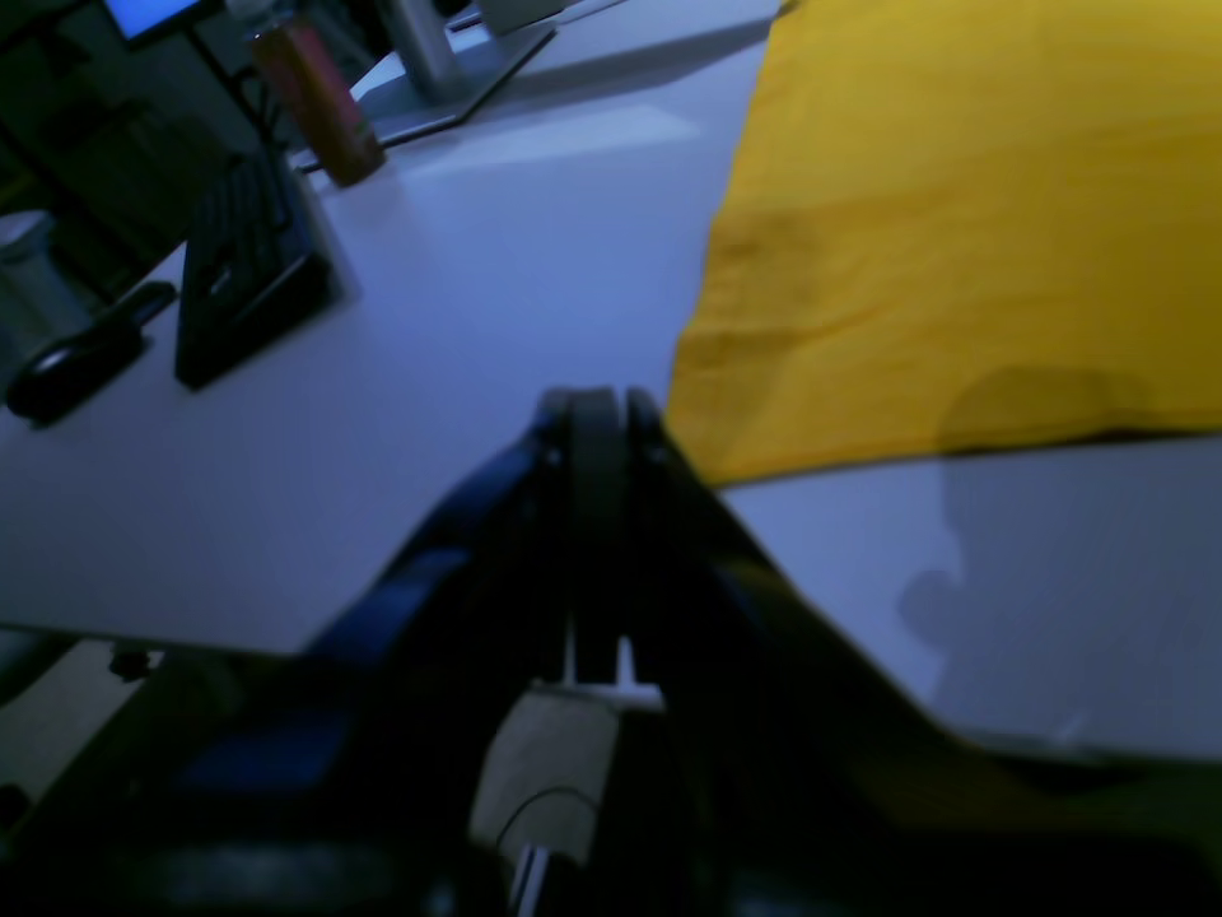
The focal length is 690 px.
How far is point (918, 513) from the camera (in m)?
0.194
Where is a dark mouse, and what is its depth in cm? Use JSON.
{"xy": [77, 363], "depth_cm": 52.0}
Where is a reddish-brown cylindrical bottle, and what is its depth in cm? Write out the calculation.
Position in the image: (316, 94)
Opposite edges: (279, 99), (335, 67)
Span in the image = √((335 − 279)² + (99 − 67)²) = 64 px
True span ≈ 5.5 cm
Depth = focal length × true span / span in the image = 690 × 5.5 / 64 = 59.3 cm
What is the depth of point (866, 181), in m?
0.304
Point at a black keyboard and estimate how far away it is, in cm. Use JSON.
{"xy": [250, 266], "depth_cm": 47.7}
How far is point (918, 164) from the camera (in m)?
0.297
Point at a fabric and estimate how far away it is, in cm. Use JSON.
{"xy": [1038, 232], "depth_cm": 24.4}
